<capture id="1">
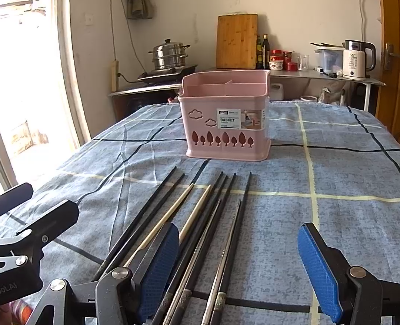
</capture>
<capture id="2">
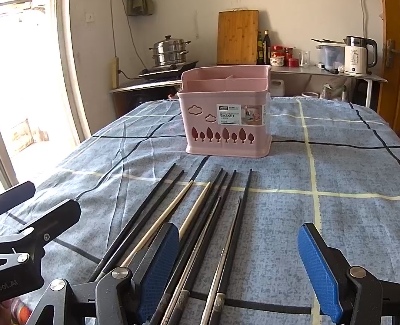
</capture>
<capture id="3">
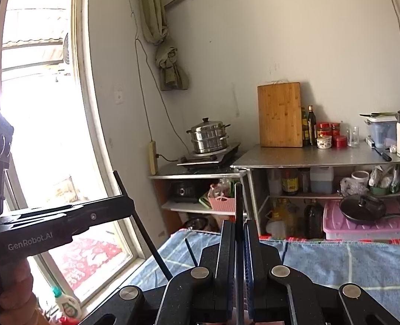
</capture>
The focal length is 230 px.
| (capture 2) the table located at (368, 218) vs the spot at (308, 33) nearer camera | table located at (368, 218) |
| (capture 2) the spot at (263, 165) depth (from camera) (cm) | 33.3 |
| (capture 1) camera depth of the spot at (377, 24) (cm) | 107.6 |
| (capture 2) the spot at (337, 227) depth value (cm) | 20.0 |
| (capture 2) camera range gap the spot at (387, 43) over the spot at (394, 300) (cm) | 83.2 |
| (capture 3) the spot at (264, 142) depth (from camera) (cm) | 155.0 |
